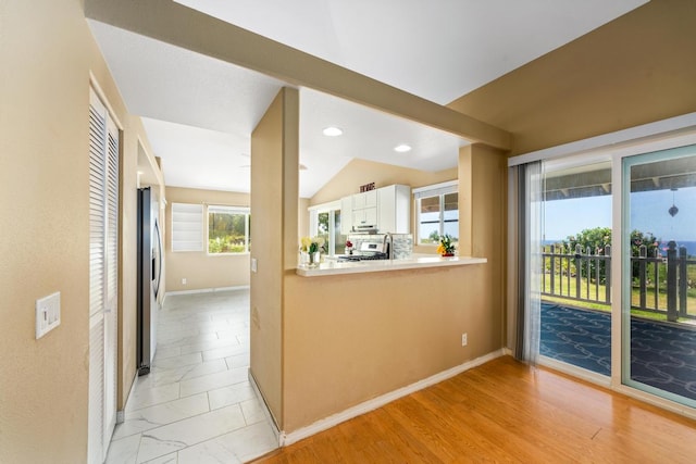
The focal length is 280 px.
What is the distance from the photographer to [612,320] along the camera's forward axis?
8.29ft

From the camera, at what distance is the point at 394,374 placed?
7.76 feet

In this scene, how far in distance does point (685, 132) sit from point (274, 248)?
3.13 m

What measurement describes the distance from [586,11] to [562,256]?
2.80 meters

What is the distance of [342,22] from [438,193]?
2579 millimetres

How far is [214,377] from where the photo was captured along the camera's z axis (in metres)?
2.70

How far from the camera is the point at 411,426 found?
2.03 m

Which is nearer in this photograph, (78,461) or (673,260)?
(78,461)

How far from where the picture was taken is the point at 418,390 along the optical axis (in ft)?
8.14

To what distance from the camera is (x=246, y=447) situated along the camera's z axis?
1827 millimetres

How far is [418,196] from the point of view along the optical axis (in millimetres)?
4672

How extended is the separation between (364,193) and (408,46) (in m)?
2.67

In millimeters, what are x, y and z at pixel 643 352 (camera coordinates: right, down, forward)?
(2586, 1057, 2449)

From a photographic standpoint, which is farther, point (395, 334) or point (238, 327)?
point (238, 327)

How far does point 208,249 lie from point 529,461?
6.80 meters

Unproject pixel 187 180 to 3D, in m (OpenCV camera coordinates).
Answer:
(-3.53, -1.12, 6.15)

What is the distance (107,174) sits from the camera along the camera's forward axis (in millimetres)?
1730

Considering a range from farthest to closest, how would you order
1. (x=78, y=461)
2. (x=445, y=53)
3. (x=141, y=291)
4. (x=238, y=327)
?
(x=238, y=327), (x=445, y=53), (x=141, y=291), (x=78, y=461)

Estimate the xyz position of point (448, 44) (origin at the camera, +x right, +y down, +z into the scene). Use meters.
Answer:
(1.09, -2.03, 3.02)

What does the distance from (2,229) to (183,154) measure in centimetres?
490

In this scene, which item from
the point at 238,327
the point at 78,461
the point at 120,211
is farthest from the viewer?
the point at 238,327

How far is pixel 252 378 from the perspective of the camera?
2590 millimetres
